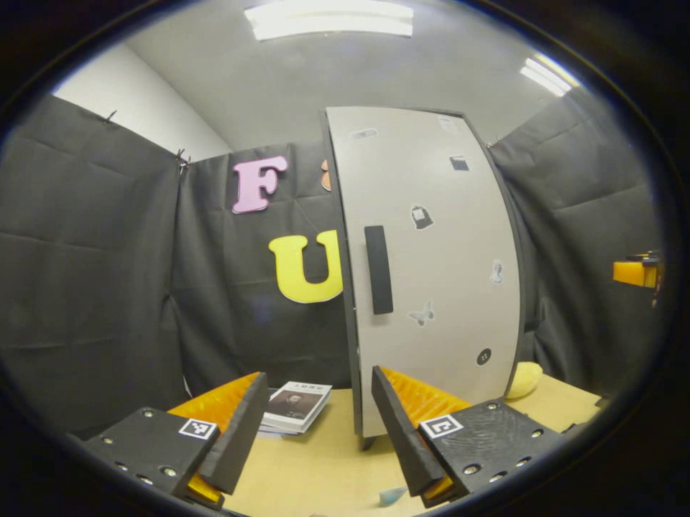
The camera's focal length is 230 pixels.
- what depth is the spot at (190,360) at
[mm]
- The camera is 484 millimetres from the spot at (190,360).
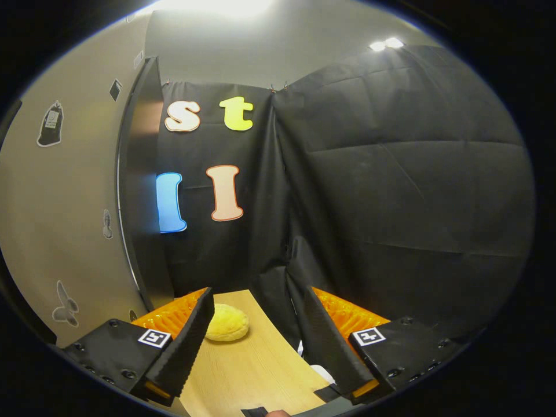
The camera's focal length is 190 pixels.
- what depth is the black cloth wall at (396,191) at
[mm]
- The camera is 495 millimetres from the black cloth wall at (396,191).
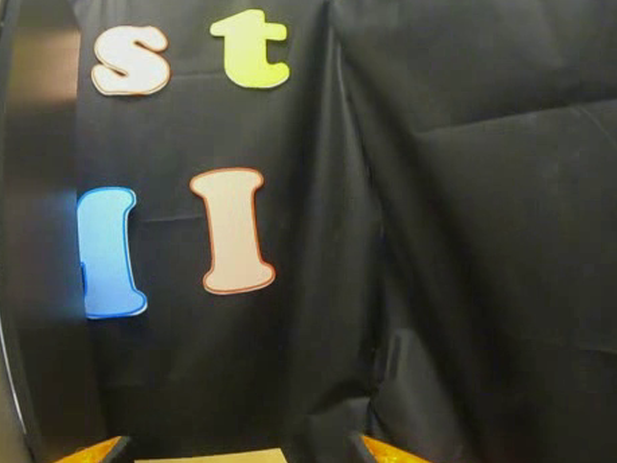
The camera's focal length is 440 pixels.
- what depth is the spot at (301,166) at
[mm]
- The camera is 1033 millimetres from the spot at (301,166).
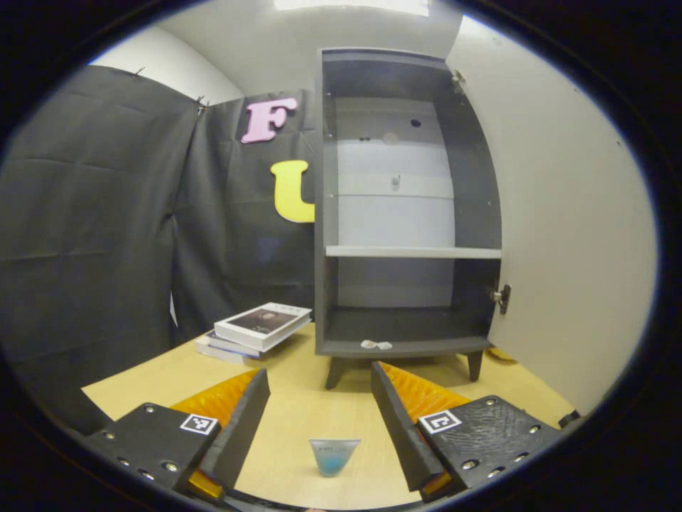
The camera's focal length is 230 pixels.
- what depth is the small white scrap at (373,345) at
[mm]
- The camera is 159 millimetres from the small white scrap at (373,345).
